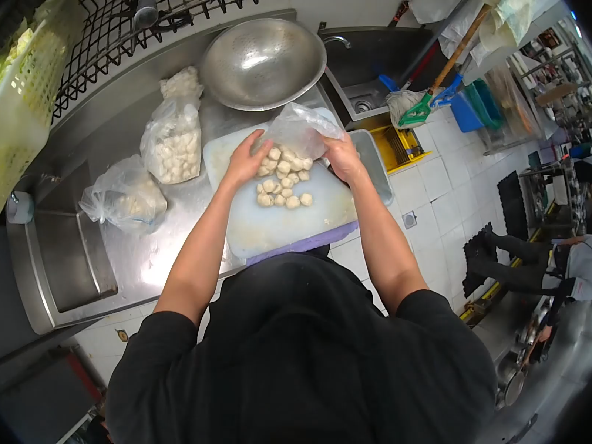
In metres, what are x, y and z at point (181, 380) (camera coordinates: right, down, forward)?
(-0.111, 0.159, 0.164)

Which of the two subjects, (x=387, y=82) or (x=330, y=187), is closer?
(x=330, y=187)

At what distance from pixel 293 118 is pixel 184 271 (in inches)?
14.66

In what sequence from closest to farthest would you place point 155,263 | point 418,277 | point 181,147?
1. point 418,277
2. point 181,147
3. point 155,263

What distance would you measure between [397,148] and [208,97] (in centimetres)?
103.1

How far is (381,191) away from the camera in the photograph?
1.078 m

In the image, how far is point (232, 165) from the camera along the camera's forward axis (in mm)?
482

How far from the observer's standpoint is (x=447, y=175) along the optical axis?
5.173 feet

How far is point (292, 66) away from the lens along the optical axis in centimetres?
58.5

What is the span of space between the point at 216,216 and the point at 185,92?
43.1 centimetres

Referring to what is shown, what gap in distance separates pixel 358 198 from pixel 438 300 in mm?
260

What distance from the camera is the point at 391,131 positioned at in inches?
44.32

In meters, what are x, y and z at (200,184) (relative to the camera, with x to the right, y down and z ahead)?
(-0.273, -0.106, 0.606)

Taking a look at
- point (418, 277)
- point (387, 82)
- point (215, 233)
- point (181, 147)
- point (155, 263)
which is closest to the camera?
point (418, 277)

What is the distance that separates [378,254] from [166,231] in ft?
1.887

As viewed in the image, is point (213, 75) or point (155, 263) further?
point (155, 263)

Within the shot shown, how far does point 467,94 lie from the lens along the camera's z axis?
1.311 meters

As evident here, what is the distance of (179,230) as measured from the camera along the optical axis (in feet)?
1.965

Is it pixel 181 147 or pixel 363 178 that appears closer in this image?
pixel 363 178

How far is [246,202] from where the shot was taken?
0.587m

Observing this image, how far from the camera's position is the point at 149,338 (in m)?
0.222

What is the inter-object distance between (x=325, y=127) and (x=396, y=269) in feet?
0.960

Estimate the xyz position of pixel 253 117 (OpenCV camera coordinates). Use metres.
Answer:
(-0.136, -0.338, 0.670)
